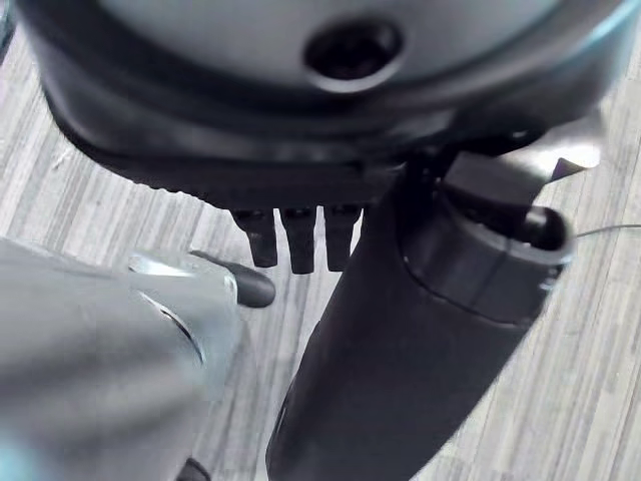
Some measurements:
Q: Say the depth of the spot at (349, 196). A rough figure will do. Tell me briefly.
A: It's 74 mm away.
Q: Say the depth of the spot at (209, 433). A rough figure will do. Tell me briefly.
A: It's 621 mm away.
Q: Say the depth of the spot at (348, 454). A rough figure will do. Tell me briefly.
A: It's 89 mm away.
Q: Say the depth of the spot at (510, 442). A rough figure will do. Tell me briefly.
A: It's 732 mm away.
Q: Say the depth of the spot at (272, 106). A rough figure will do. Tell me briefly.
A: It's 50 mm away.
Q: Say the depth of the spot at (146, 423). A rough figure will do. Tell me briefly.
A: It's 132 mm away.
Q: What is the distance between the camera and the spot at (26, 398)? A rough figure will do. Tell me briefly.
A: 84 mm or so.
